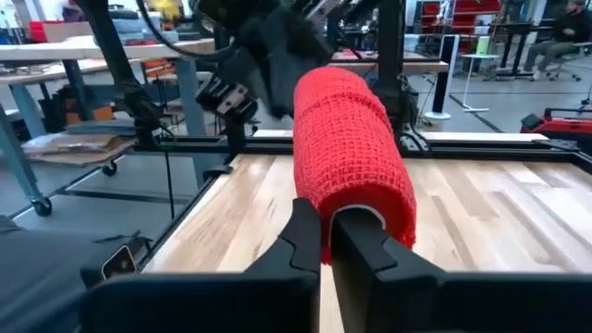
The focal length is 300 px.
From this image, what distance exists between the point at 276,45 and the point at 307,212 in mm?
167

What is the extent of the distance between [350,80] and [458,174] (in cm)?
53.1

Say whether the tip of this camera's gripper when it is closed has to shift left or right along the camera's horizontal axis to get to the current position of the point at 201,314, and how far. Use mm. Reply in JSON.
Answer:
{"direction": "left", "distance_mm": 21}

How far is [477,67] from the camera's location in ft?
15.194

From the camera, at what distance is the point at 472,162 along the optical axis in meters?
0.622

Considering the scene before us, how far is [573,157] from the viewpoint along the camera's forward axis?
0.600m

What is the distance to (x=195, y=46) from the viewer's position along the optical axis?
133.1 centimetres

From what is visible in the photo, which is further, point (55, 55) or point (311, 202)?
point (55, 55)

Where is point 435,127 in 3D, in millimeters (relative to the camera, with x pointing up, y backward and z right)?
(382, -3045, 1442)

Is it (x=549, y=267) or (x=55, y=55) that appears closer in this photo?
(x=549, y=267)

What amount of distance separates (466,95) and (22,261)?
4.635 meters

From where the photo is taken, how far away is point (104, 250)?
344 mm

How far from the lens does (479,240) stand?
0.403m

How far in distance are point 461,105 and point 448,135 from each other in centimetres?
334.7

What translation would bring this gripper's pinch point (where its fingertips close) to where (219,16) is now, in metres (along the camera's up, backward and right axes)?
(0.138, -0.130, -0.071)

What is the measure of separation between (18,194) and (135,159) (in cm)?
83.9

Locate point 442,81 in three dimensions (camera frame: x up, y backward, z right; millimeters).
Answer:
(887, -3182, 1590)

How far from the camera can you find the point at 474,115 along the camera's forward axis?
334.0 centimetres

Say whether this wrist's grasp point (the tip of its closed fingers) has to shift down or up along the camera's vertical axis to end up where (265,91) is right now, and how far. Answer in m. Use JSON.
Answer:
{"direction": "up", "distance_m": 0.072}

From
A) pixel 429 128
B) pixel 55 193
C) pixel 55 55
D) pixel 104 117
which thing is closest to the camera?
pixel 55 55

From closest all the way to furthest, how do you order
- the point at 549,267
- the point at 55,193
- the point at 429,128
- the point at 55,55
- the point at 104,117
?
the point at 549,267 < the point at 55,55 < the point at 55,193 < the point at 104,117 < the point at 429,128

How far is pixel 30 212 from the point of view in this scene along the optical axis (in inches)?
77.99

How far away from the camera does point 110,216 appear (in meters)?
1.879

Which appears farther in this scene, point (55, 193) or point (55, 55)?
point (55, 193)

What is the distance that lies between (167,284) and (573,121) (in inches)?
109.61

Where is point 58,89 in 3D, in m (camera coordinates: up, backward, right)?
(0.658, -2.583, -2.072)

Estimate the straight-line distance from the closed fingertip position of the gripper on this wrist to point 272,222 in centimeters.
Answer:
36.7
